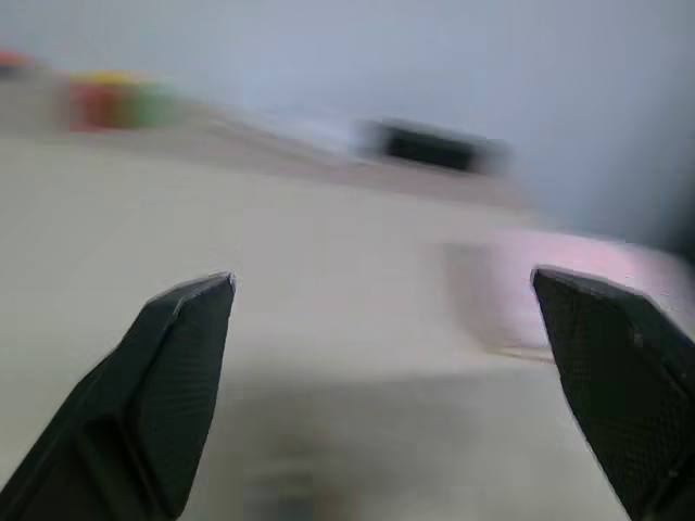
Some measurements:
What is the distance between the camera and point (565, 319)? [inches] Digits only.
3.4
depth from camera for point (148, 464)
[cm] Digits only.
6.1
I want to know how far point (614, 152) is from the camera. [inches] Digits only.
31.8
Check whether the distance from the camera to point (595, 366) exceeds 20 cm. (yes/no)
no
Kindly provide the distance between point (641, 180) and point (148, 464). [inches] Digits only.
39.6
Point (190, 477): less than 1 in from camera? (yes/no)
no
